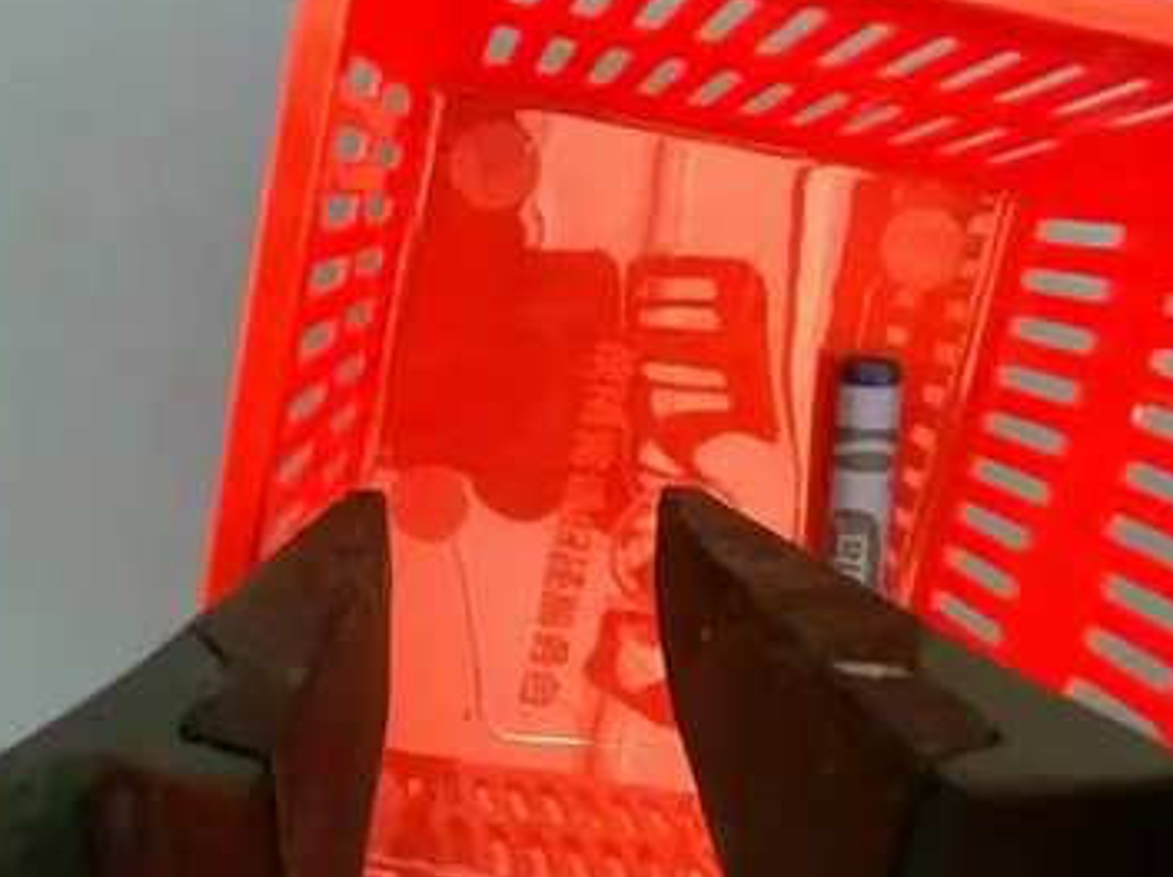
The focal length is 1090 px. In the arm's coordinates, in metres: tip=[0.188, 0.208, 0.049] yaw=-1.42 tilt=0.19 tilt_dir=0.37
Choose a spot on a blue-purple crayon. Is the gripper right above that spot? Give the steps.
Blue-purple crayon: pixel (858, 476)
Going straight down, the gripper lands at: (522, 431)
Offset right in the picture ≈ 0.049 m
Offset up in the picture ≈ -0.005 m
Picture right, in the arm's axes = (cos(yaw), sin(yaw)) = (cos(-1.42), sin(-1.42)) = (0.150, -0.989)
Picture up, in the arm's axes = (-sin(yaw), cos(yaw)) = (0.989, 0.150)
Move = offset right × picture right + offset up × picture up = 0.049 × (0.150, -0.989) + (-0.005) × (0.989, 0.150) = (0.002, -0.049) m
New position = tip + move = (0.188, 0.208) + (0.002, -0.049) = (0.190, 0.159) m
Length of the move = √(0.002² + (-0.049)²) = 0.049 m
Lined up (within 0.02 m)? 0.049 ≥ 0.02, so no
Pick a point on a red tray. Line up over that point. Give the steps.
Red tray: pixel (470, 164)
Going straight down, the gripper lands at: (522, 431)
Offset right in the picture ≈ -0.007 m
Offset up in the picture ≈ 0.038 m
Picture right, in the arm's axes = (cos(yaw), sin(yaw)) = (cos(-1.42), sin(-1.42)) = (0.150, -0.989)
Picture up, in the arm's axes = (-sin(yaw), cos(yaw)) = (0.989, 0.150)
Move = offset right × picture right + offset up × picture up = -0.007 × (0.150, -0.989) + 0.038 × (0.989, 0.150) = (0.037, 0.013) m
New position = tip + move = (0.188, 0.208) + (0.037, 0.013) = (0.225, 0.221) m
Length of the move = √(0.037² + 0.013²) = 0.039 m
Lined up already (within 0.02 m)? 0.039 ≥ 0.02, so no
